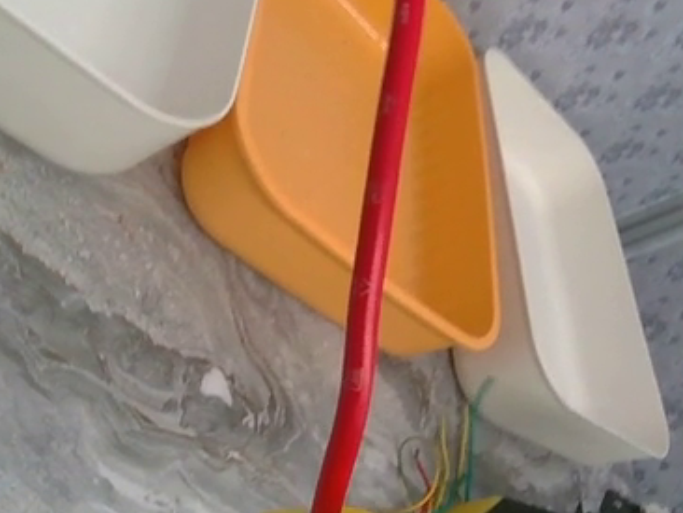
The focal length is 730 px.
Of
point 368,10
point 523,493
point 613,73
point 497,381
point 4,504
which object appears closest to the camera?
point 4,504

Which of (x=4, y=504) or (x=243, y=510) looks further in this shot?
(x=243, y=510)

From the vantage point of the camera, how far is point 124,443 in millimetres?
324

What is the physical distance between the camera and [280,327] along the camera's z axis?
1.438 feet

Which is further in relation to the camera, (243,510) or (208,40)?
(208,40)

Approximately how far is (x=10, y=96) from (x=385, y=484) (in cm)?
31.2

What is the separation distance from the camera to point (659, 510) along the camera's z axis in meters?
0.485

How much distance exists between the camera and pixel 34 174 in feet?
1.116

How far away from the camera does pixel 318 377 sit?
17.63 inches

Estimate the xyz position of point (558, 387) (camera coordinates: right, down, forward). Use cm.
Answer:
(21.3, 12.9, 72.8)

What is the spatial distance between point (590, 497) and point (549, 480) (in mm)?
82

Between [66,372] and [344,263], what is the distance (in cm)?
15.3

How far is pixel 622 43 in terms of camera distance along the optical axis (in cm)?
74.8

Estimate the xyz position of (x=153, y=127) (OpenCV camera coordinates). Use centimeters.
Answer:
(-8.2, -5.6, 31.5)

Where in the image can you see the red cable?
[372,204]

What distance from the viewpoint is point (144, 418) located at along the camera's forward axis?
0.338 meters

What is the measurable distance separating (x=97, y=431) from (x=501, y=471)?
0.364m

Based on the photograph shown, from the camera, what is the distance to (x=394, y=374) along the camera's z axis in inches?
20.22
